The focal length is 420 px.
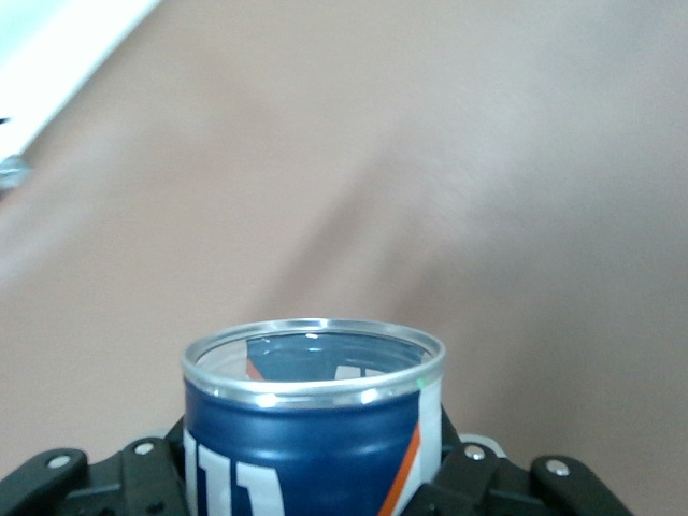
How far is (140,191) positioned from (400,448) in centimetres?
36.1

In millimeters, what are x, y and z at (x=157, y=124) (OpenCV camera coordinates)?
(-188, -137, 410)

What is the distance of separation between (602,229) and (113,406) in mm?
439

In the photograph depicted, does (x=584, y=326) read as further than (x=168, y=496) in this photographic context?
Yes

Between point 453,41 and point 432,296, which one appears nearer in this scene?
point 432,296

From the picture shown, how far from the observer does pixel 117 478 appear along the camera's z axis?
4.06 inches

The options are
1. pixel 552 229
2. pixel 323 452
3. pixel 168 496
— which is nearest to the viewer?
pixel 168 496

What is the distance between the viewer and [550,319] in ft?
1.095

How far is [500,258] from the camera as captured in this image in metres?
0.350

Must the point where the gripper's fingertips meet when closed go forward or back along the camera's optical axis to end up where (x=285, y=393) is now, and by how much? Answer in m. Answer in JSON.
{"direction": "back", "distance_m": 0.038}

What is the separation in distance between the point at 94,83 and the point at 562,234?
480mm

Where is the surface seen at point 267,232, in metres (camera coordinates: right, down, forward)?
(-0.072, -0.027, 0.374)

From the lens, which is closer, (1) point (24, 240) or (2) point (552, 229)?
(2) point (552, 229)

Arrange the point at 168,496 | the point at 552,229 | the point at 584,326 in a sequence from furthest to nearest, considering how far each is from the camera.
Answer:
the point at 552,229 > the point at 584,326 > the point at 168,496

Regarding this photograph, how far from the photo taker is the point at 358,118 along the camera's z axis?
1.289ft

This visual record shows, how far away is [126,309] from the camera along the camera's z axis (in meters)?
0.369

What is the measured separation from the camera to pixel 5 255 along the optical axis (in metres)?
0.386

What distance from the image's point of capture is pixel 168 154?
0.401m

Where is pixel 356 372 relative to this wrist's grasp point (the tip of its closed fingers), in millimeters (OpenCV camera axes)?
(14, -14, 17)

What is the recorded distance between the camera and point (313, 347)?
19.9 cm

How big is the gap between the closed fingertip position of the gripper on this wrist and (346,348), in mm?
39

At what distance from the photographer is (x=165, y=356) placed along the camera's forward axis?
1.167 ft

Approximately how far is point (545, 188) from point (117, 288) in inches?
15.34

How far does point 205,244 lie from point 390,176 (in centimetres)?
17.8

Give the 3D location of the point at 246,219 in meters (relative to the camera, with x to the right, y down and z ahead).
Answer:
(-0.091, -0.039, 0.379)

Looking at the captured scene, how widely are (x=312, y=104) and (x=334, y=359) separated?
28.8 cm

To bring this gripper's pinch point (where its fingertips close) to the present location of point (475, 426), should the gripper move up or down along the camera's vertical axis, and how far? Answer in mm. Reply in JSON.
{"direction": "down", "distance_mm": 64}
